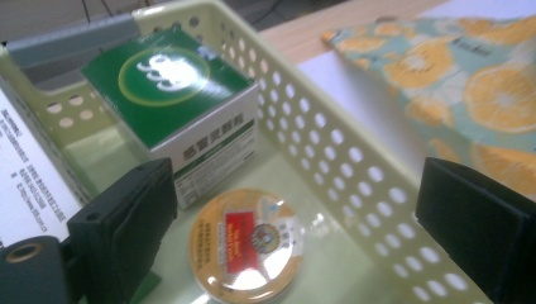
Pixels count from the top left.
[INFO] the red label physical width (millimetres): 15
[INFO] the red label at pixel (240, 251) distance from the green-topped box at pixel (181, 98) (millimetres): 96
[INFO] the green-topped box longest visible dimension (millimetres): 112
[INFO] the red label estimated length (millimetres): 33
